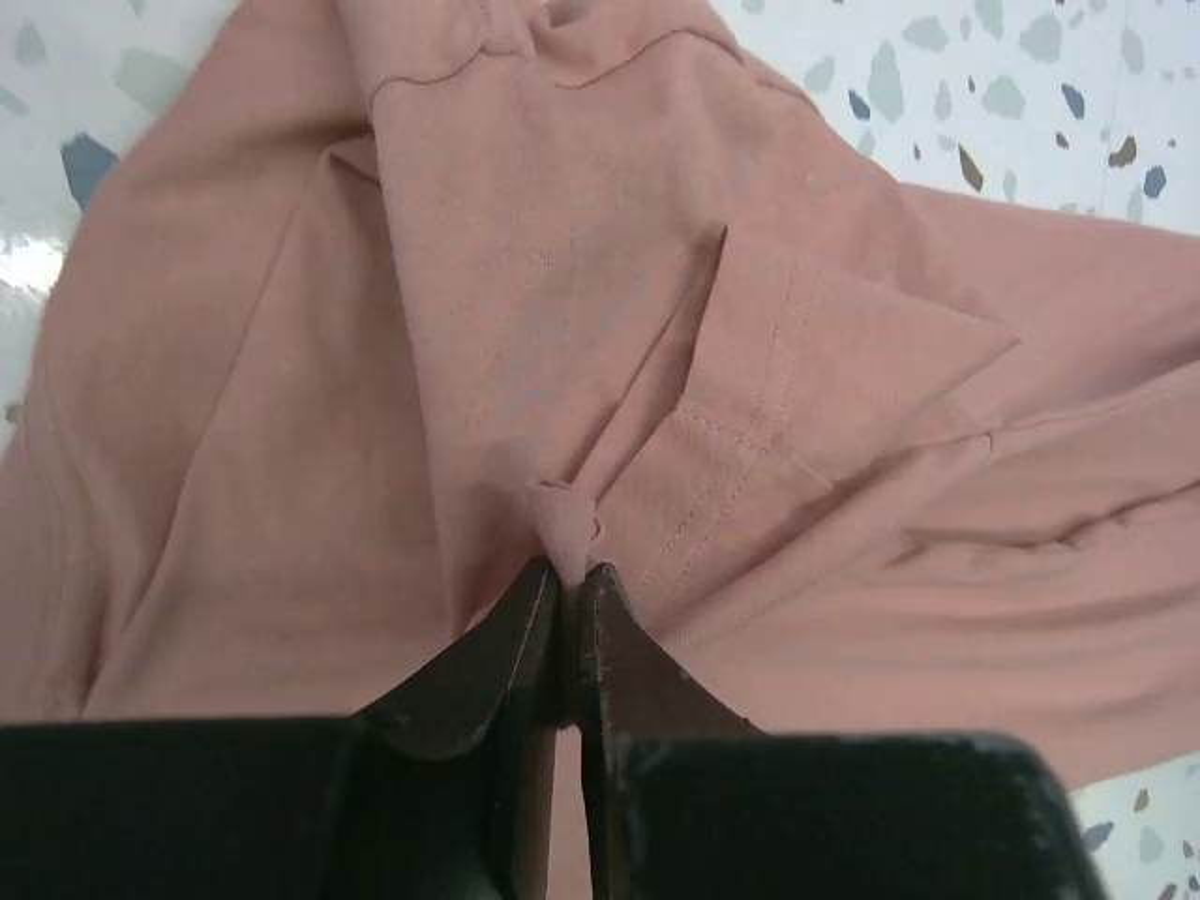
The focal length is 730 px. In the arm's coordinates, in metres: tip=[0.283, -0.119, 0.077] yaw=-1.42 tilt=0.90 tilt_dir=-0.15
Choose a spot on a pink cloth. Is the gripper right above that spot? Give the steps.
Pink cloth: at (435, 257)
Where the gripper would land: (503, 542)
Gap right in the image ≈ -0.024 m
Gap up in the image ≈ 0.068 m
Image right, in the arm's axes = (cos(yaw), sin(yaw)) = (cos(-1.42), sin(-1.42)) = (0.150, -0.989)
Image up, in the arm's axes = (-sin(yaw), cos(yaw)) = (0.989, 0.150)
Move = gap right × image right + gap up × image up = -0.024 × (0.150, -0.989) + 0.068 × (0.989, 0.150) = (0.064, 0.034) m
Target = tip + move = (0.283, -0.119) + (0.064, 0.034) = (0.347, -0.085) m
Length of the move = √(0.064² + 0.034²) = 0.072 m
Lined up (within 0.02 m)? 0.072 ≥ 0.02, so no
